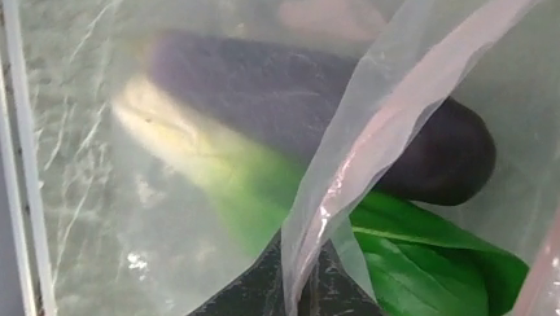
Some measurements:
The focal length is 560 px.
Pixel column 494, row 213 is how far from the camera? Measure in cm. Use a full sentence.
The camera is separated from pixel column 494, row 213 by 30.9 centimetres.
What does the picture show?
A dark purple eggplant and a leafy green vegetable lie on a grey marbled surface, partly covered by translucent plastic.
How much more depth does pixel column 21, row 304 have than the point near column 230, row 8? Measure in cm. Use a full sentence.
Pixel column 21, row 304 is more remote from the camera than the point near column 230, row 8 by 13.4 centimetres.
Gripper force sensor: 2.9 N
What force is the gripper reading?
2.9 N
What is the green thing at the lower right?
It is the leafy end of a green vegetable that looks like bok choy.
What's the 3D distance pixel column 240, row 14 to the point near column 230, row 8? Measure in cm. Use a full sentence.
Measured in 3D, the distance from pixel column 240, row 14 to the point near column 230, row 8 is 0.8 centimetres.
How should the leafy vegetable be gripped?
Gently, by its pale, firm base.
